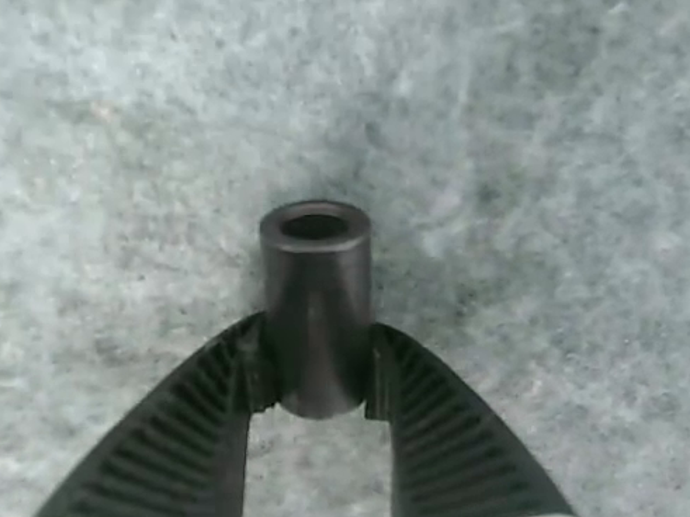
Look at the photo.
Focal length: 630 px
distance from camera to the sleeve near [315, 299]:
104 millimeters
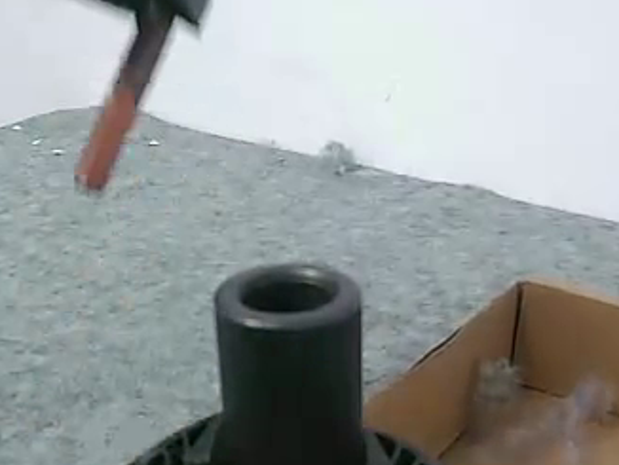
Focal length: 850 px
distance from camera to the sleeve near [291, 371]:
102 millimeters
